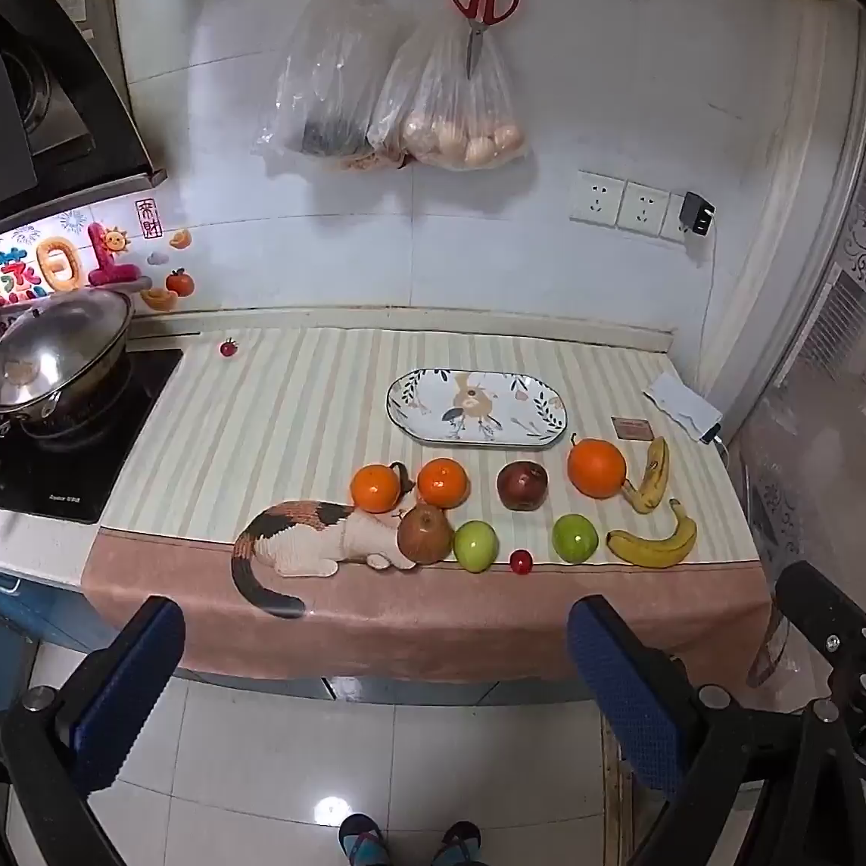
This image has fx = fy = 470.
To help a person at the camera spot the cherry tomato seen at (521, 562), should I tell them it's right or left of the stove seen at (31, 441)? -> Right
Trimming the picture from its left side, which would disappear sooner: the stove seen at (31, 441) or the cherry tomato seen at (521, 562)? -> The stove
